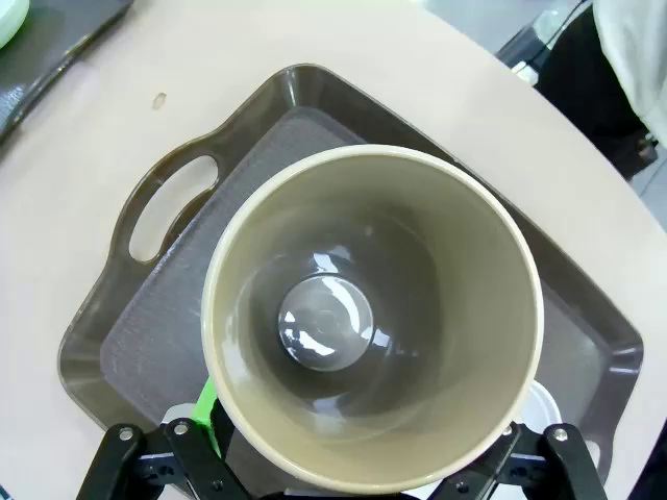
The point at 198,55 sits 10.7 inches from the camera.
The range from the camera to the point at 418,94 is 11.3 inches.
The real-world distance between the point at 198,55 and the point at 540,176 is approximately 12.1 inches.
Depth-wise, of the point at 540,176 and the point at 21,323, the nearer is the point at 21,323.
